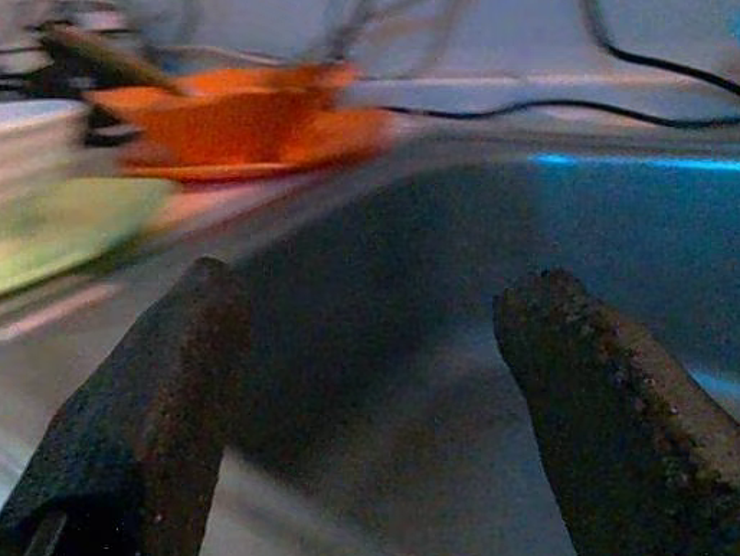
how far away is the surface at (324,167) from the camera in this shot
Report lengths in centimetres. about 39.1 cm
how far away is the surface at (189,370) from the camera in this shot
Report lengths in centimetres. about 7.2 cm
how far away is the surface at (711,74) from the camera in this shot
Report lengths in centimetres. about 38.4 cm
